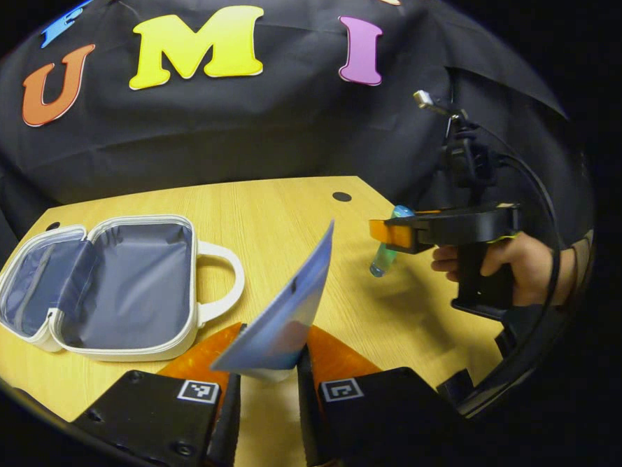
Find the distance between the wooden table near (259, 206) and the camera. Report lengths in millimeters. Answer: 537 mm.
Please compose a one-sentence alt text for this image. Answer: Two grippers operate above a wooden table, one holding a thin bluish sheet-like item and the other a small bottle, beside an open case and in front of a black backdrop with colorful letters.
Tell me the distance from the viewpoint to the bottle near (385, 255). Report lengths in millimeters. Answer: Roughly 362 mm from the viewpoint.
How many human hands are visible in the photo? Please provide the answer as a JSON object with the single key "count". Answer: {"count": 1}
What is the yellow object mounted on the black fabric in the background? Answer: It is a large decorative letter M.
What's the extra depth of pixel (140, 86) beyond pixel (420, 360)? Report lengths in millimeters. Answer: by 60 mm
